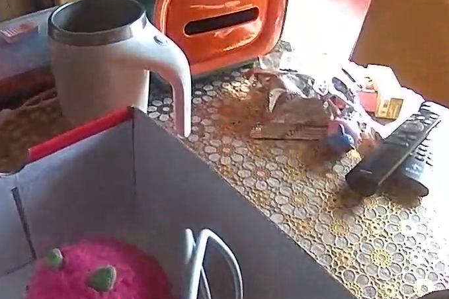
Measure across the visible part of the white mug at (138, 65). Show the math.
Actual size ≈ 12.0 cm
Edge pixels: (51, 64), (189, 66)
Apparent size = √((189 - 51)² + (66 - 64)²) = 138 px
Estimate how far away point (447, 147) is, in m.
0.491
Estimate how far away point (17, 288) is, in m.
0.352
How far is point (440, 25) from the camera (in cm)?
78.1
